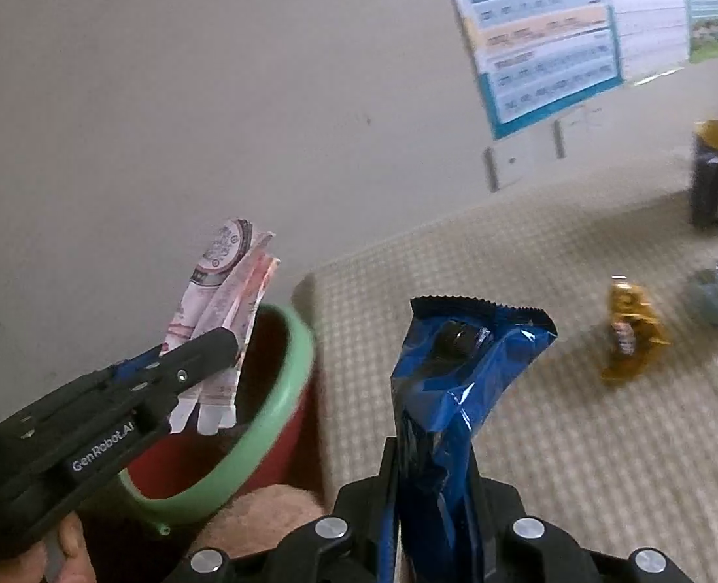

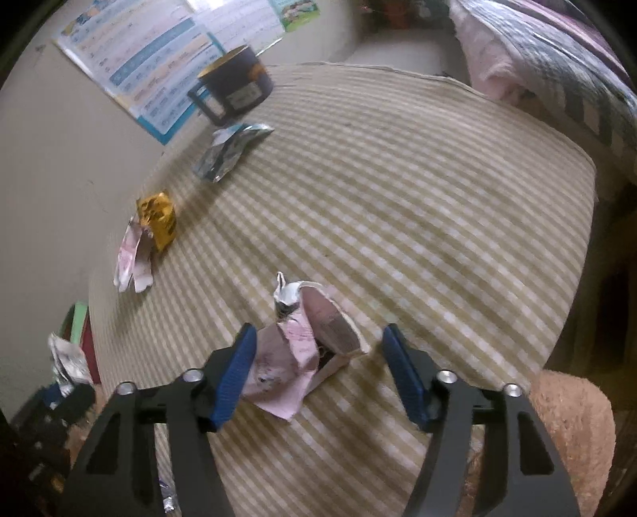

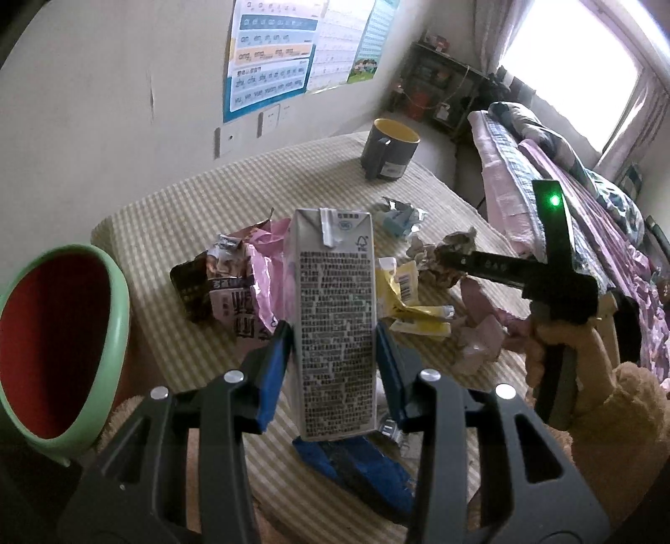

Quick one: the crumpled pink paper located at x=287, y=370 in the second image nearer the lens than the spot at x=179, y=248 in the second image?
yes
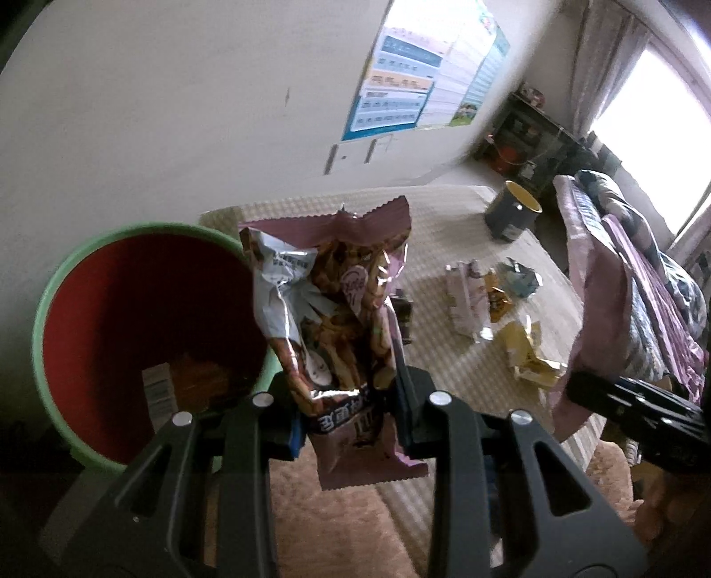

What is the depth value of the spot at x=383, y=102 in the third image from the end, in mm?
Roughly 188 mm.
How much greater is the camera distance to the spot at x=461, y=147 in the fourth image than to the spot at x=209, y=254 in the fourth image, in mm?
The spot at x=461, y=147 in the fourth image is 1284 mm farther back.
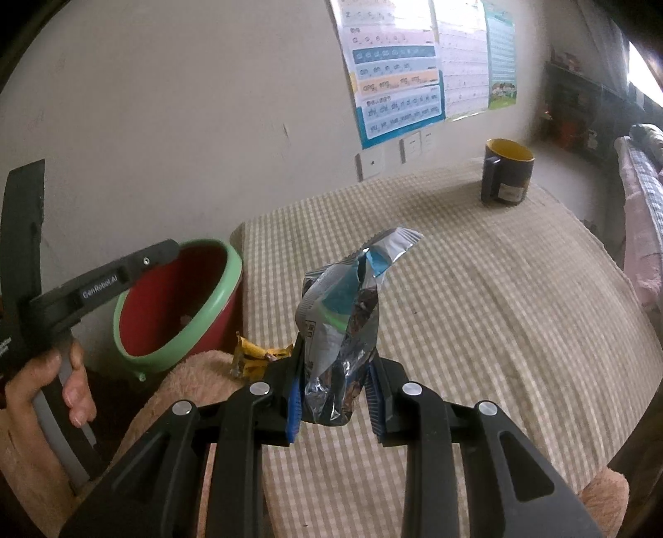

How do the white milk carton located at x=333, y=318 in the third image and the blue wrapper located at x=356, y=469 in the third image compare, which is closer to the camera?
The white milk carton.
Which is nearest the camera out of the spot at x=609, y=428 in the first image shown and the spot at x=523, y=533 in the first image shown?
The spot at x=523, y=533 in the first image shown is closer to the camera.
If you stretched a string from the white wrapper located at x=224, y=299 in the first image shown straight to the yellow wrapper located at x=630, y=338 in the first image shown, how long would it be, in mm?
I get 240 mm.
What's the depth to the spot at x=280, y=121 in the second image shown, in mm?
I'd say 230 mm.
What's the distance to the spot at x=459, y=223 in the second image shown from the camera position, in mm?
It's about 127 mm away.
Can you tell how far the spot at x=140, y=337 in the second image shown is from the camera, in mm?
Roughly 192 mm from the viewpoint.
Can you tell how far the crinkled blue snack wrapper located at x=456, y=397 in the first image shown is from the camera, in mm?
Somewhere near 88 mm.
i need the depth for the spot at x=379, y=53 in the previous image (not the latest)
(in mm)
436 mm or so.
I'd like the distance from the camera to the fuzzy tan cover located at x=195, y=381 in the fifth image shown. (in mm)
About 212 mm from the camera.
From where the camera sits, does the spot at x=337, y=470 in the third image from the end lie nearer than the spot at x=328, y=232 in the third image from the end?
no
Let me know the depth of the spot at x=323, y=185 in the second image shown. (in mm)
The depth is 173 mm.
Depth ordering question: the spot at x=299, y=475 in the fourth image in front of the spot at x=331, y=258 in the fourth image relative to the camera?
no
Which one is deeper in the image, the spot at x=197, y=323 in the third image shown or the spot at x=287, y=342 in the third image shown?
Probably the spot at x=197, y=323 in the third image shown.
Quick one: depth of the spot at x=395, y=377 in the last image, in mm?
The camera is 86 mm from the spot at x=395, y=377 in the last image.
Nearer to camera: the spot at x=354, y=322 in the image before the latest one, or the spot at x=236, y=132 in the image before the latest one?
The spot at x=354, y=322 in the image before the latest one is closer to the camera.
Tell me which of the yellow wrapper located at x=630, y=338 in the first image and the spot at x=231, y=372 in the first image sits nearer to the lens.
It looks like the spot at x=231, y=372 in the first image is nearer.
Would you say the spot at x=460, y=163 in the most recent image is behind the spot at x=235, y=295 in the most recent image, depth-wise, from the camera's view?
yes
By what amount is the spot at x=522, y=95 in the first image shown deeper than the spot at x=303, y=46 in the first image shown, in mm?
Approximately 158 mm.
